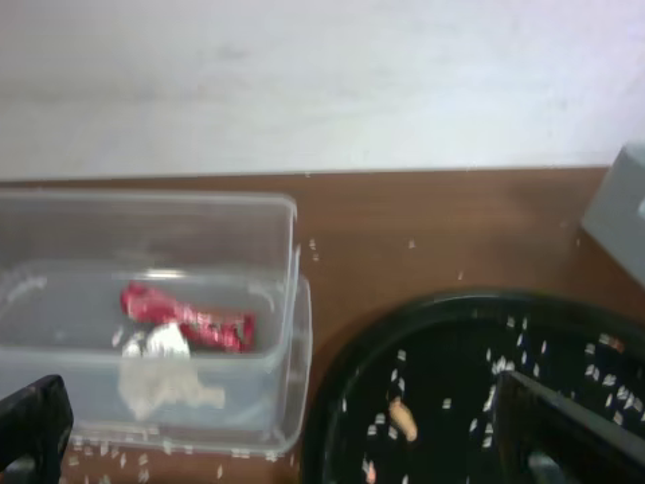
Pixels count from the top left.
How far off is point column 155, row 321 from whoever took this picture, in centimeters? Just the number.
38.9
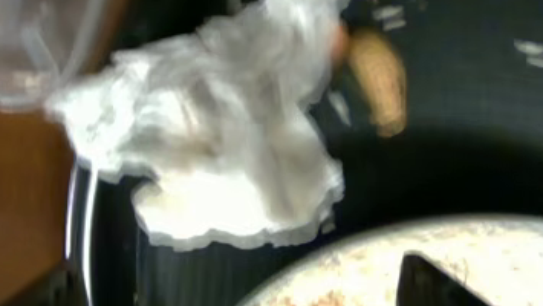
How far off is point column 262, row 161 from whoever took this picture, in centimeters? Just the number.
12.4
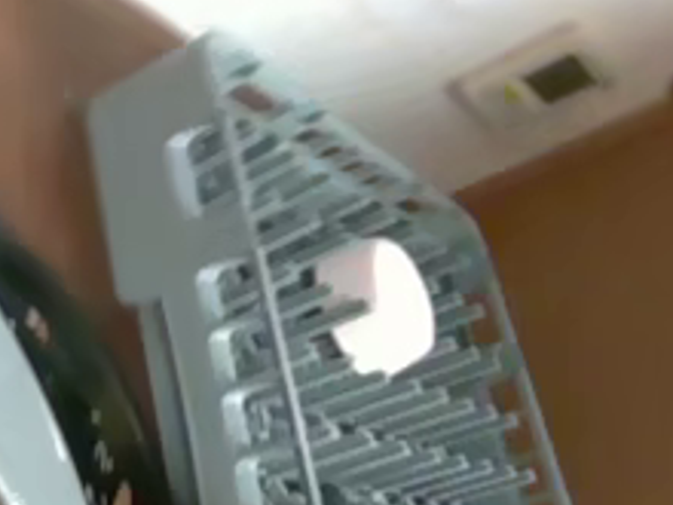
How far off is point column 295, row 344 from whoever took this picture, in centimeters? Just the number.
76.2
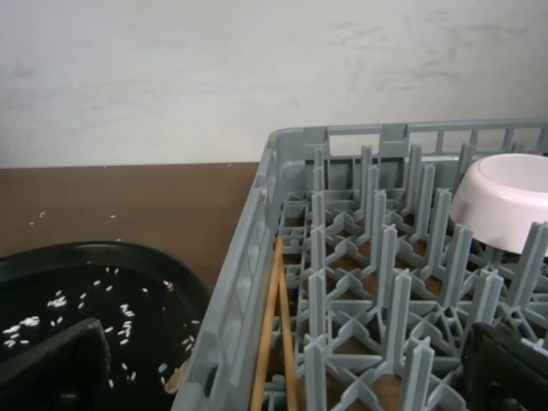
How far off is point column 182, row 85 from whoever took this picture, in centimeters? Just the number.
59.8
